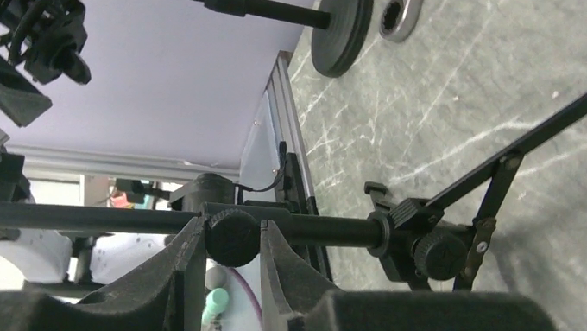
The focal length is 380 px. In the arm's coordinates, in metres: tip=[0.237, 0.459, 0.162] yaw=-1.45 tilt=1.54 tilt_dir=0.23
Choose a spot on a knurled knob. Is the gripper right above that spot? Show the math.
Knurled knob: at (232, 239)
Going straight down, the gripper lands at: (419, 250)
Gap right in the image ≈ 0.005 m, after correcting for the viewing angle (in raw pixels, the point is left of the landing spot)
Gap up in the image ≈ -0.009 m, after correcting for the viewing angle (in raw pixels, the point is above the landing spot)
Image right, in the arm's axes = (cos(yaw), sin(yaw)) = (cos(-1.45), sin(-1.45)) = (0.121, -0.993)
Image up, in the arm's axes = (-sin(yaw), cos(yaw)) = (0.993, 0.121)
Move = gap right × image right + gap up × image up = 0.005 × (0.121, -0.993) + (-0.009) × (0.993, 0.121) = (-0.008, -0.006) m
New position = tip + move = (0.237, 0.459) + (-0.008, -0.006) = (0.229, 0.453) m
Distance to move = √((-0.008)² + (-0.006)²) = 0.010 m
Lined up (within 0.02 m)? 0.010 < 0.02, so yes
